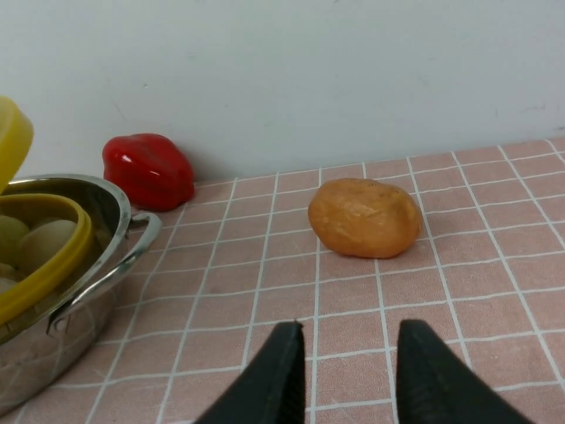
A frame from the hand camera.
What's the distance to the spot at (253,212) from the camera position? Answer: Maybe 476 mm.
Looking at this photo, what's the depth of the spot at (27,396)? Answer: 334 mm from the camera.
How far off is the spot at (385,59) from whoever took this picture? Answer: Close to 468 mm.
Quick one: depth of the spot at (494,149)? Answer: Roughly 483 mm.
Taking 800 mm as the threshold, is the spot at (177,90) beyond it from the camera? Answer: No
